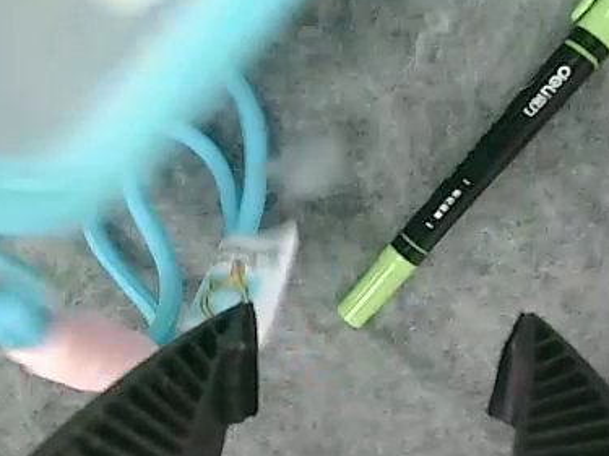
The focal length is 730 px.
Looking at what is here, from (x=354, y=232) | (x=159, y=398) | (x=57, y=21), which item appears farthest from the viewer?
(x=354, y=232)

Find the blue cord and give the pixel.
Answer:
[163, 244]

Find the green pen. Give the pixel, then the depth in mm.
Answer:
(533, 109), 188 mm

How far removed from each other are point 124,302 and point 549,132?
0.129 meters

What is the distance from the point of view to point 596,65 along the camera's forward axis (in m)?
0.186

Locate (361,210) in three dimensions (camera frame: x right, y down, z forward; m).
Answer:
(0.016, -0.005, 0.205)

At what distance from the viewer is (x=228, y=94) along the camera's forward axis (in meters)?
0.195

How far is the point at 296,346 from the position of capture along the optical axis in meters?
0.218

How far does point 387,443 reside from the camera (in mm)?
228

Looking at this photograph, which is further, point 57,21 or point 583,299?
point 583,299

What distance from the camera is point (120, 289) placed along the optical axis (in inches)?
8.35

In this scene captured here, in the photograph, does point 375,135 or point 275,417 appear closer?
point 375,135

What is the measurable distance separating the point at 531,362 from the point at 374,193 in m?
0.092

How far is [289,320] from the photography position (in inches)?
8.49

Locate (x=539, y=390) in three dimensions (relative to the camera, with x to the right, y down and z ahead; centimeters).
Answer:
(3.6, 2.5, 11.3)

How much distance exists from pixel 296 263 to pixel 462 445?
0.260 ft

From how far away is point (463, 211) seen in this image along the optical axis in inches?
7.90

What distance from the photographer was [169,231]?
0.677ft

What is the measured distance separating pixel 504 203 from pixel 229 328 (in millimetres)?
114
